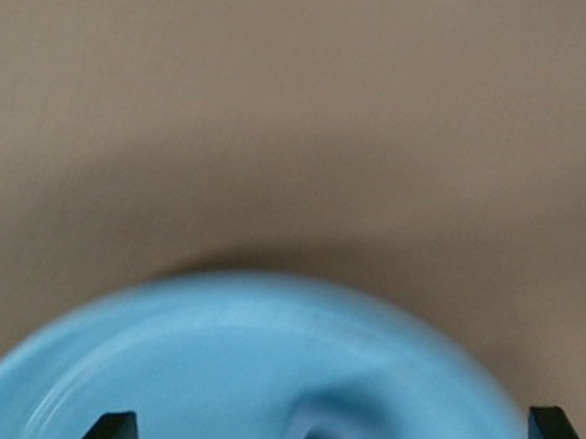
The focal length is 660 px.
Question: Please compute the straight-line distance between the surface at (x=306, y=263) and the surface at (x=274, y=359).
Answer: 3.2 cm

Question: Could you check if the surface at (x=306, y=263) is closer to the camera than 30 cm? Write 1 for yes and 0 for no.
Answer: 1

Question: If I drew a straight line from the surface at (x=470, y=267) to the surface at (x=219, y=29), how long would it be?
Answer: 10.6 cm

